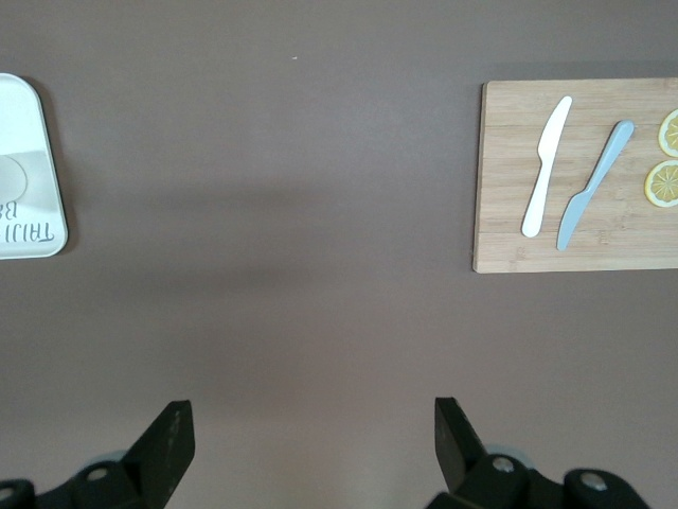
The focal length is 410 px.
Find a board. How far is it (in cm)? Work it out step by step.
Location: (625, 232)
Endpoints: (575, 81), (575, 270)
Span in the image = 270 - 81 = 189 px
Actual span ≈ 23.8 cm
Distance from the camera = focal length * actual span / span in the image = 410 * 23.8 / 189 = 51.6 cm
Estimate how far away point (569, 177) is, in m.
0.513
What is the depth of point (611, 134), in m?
0.501
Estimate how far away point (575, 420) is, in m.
0.610
